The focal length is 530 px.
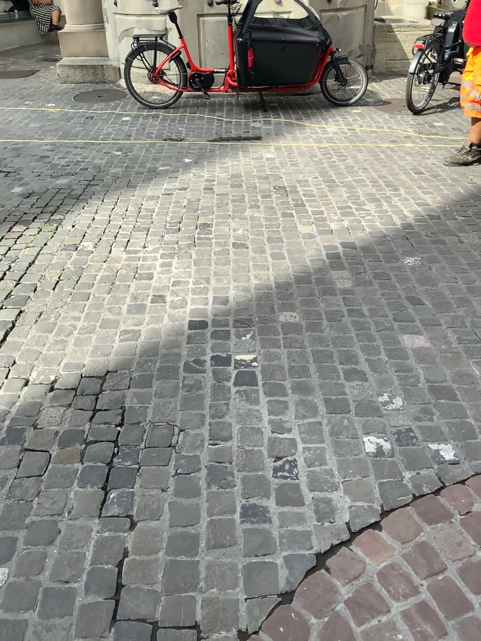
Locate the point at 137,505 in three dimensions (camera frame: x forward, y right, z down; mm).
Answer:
(1688, -322, 609)

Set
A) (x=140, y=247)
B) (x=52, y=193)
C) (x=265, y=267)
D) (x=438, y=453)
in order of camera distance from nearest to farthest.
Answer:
1. (x=438, y=453)
2. (x=265, y=267)
3. (x=140, y=247)
4. (x=52, y=193)

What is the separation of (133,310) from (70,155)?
2.87 meters

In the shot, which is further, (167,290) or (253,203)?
(253,203)

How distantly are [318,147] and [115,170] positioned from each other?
185 centimetres

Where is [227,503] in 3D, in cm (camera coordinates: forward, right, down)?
(169, -4, 60)

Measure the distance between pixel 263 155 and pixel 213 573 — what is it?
390 centimetres

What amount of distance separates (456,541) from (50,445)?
1.37m

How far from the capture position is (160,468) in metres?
1.82

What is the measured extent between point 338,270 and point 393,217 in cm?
84

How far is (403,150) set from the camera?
15.6 ft

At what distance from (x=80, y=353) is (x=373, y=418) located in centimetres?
129

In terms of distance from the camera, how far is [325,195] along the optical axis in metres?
3.88

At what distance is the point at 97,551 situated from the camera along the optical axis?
1.56m

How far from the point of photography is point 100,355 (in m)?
2.35

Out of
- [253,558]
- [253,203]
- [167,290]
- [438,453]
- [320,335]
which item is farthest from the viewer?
[253,203]

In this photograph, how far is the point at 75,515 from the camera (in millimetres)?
1659

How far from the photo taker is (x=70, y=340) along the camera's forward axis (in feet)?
8.05

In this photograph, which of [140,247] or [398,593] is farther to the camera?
[140,247]

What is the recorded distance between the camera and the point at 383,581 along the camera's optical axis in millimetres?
1470

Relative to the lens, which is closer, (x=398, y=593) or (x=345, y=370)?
(x=398, y=593)

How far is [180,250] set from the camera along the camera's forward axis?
317 cm

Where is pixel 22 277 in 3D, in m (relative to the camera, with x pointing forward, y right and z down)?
(2.96, -1.20, -0.20)
